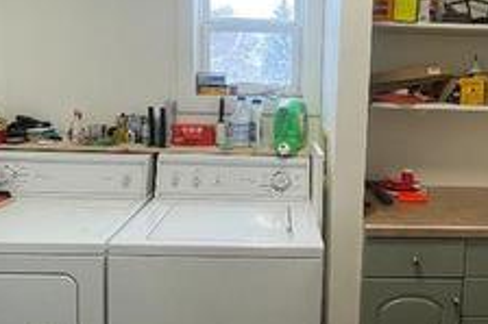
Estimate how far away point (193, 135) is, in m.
2.271
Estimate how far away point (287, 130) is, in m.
2.207
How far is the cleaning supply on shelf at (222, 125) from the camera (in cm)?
221.9
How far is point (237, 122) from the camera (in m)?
2.244
